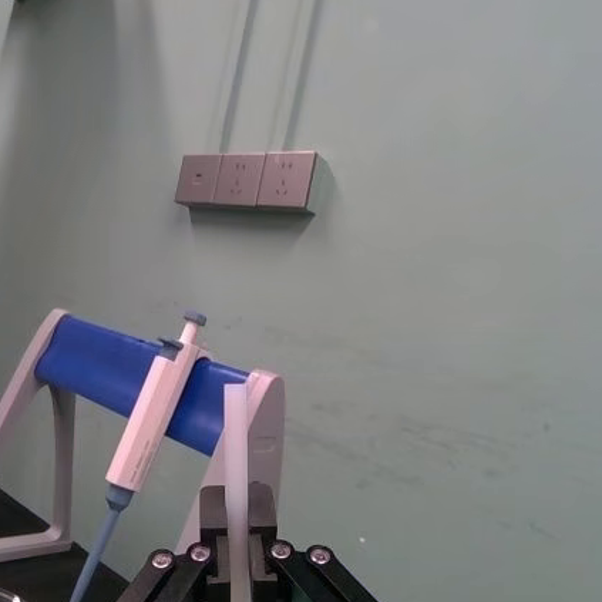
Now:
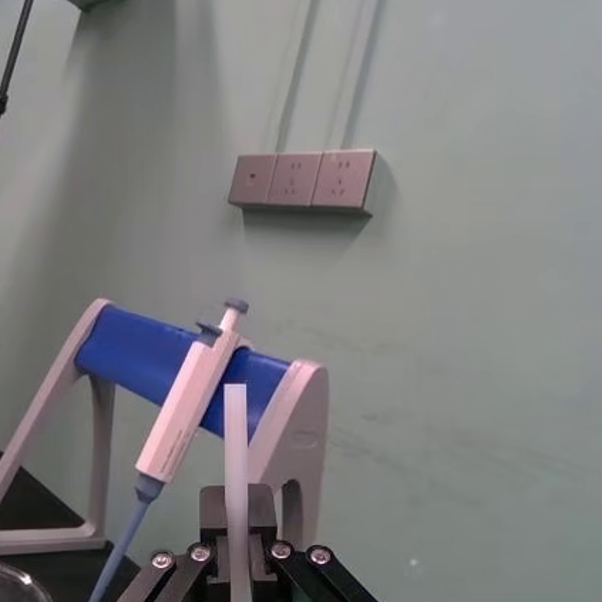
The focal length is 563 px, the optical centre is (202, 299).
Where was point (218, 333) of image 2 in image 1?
[179, 347]
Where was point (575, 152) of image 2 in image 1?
[497, 157]
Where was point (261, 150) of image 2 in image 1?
[205, 149]
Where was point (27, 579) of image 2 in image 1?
[16, 600]
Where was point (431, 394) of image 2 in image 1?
[374, 384]
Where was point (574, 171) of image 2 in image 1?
[496, 174]
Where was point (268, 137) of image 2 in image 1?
[212, 136]
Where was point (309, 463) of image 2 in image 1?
[269, 465]
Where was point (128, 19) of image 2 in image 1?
[65, 11]
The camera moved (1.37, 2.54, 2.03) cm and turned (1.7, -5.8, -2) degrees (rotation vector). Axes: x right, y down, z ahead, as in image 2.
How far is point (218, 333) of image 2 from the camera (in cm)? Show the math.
In image 1: (179, 347)
Lens distortion: small
Corrected for the turn = (179, 347) rotated by (-1.7, 5.8, 2) degrees = (234, 364)
Disparity in y = 364 - 333 = 31 px
Pixels from centre = 364 - 299 = 65 px
Depth = (focal length × move down - pixels from centre × move ahead) / disparity = (563 × 2.54 - 65 × 2.03) / 31 = (1430.02 - 131.95) / 31 = 1298.07 / 31 = 41.9 cm
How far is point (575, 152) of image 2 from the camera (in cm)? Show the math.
In image 1: (497, 157)
Lens distortion: small
Corrected for the turn = (497, 157) rotated by (-1.7, 5.8, 2) degrees = (576, 178)
Disparity in y = 178 - 152 = 26 px
Pixels from centre = 178 - 299 = -121 px
Depth = (focal length × move down - pixels from centre × move ahead) / disparity = (563 × 2.54 - (-121) × 2.03) / 26 = (1430.02 - (-245.63)) / 26 = 1675.65 / 26 = 64.4 cm
